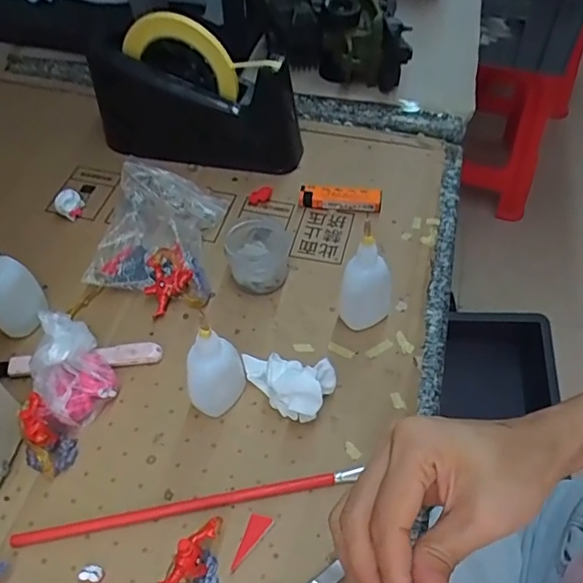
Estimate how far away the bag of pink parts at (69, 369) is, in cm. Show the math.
Edge pixels: (68, 315), (68, 427)
Physical size ≈ 8.2 cm
Apparent size = 427 - 315 = 112 px
Focal length ≈ 540 px
Depth = focal length * physical size / apparent size = 540 * 8.2 / 112 = 39.5 cm
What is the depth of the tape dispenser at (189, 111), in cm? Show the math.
Edge pixels: (92, 84), (299, 131)
Physical size ≈ 20.6 cm
Apparent size = sqrt((299 - 92)^2 + (131 - 84)^2) = 212 px
Depth = focal length * physical size / apparent size = 540 * 20.6 / 212 = 52.5 cm
